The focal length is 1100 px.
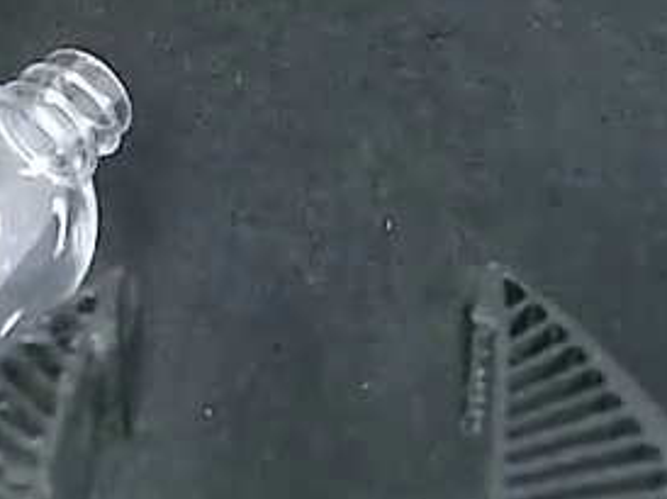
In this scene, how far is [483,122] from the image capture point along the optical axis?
0.22m

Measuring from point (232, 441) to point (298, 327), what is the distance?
24mm

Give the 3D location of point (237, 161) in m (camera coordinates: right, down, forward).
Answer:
(-0.018, -0.016, 0.206)

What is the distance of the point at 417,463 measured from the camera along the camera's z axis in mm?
201

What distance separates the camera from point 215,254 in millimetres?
200

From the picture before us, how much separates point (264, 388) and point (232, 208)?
33mm

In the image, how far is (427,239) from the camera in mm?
214

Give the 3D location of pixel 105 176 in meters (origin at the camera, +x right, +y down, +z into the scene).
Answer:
(-0.041, -0.013, 0.196)

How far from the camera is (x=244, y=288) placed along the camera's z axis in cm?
20.0

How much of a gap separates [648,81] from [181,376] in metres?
0.12

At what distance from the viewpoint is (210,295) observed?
0.20 metres

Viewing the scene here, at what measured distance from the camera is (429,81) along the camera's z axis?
222 mm

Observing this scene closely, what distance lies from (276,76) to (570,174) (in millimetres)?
62

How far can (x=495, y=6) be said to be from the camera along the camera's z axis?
23.0 centimetres

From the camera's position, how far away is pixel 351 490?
196 mm

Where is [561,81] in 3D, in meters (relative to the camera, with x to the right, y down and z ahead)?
(0.047, -0.035, 0.230)

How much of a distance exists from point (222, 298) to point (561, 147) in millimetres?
77

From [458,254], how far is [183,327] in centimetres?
5.5
